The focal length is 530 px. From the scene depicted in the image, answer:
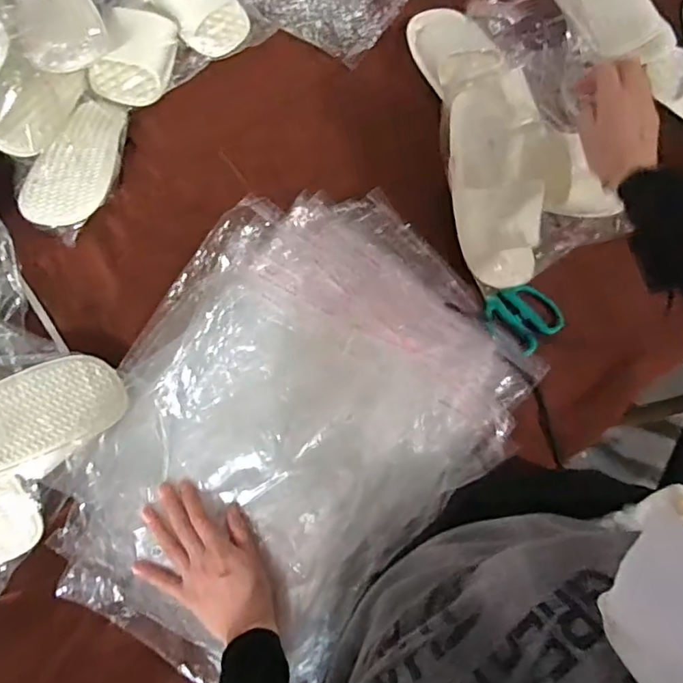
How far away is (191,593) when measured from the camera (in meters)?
0.547

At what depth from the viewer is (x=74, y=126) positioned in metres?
0.651

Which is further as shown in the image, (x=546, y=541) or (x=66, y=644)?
(x=66, y=644)

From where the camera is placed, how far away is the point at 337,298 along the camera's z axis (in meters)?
0.612

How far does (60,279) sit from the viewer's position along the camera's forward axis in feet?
2.134

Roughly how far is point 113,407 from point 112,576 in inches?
6.87

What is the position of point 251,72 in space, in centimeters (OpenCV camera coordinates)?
(-12.8, -38.3, 72.0)

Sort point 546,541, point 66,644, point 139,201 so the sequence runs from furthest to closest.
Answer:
point 139,201, point 66,644, point 546,541

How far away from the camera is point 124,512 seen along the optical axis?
56.9 cm

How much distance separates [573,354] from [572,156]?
236 millimetres

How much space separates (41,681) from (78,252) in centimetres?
47.4

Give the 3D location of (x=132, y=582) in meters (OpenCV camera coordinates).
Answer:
(-0.223, 0.252, 0.565)

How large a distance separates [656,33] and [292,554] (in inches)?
30.06

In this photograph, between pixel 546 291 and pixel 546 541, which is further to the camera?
pixel 546 291

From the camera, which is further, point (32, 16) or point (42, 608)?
point (32, 16)

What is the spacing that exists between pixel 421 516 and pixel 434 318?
0.216 m

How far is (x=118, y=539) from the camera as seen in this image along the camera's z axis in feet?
1.850

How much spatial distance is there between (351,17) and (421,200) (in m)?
0.321

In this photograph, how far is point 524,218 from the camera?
632 millimetres

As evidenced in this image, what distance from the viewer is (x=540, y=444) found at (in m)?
0.621

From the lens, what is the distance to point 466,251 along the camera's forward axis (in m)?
0.646

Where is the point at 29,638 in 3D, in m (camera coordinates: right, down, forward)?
(-0.324, 0.304, 0.549)

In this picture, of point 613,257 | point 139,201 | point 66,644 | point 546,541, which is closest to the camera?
point 546,541
